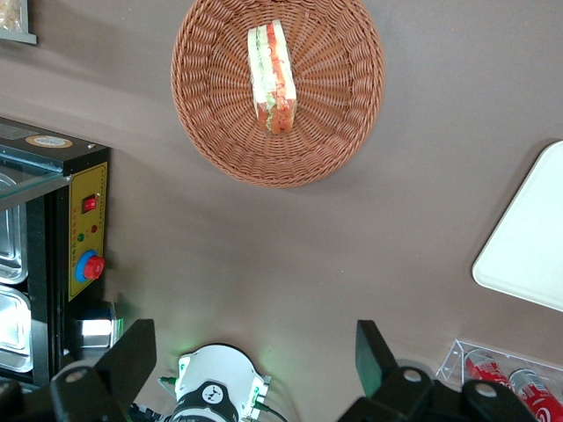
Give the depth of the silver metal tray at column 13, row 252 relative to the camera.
0.566 metres
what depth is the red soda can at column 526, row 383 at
0.642 metres
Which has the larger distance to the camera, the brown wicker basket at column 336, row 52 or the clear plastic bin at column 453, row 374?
The clear plastic bin
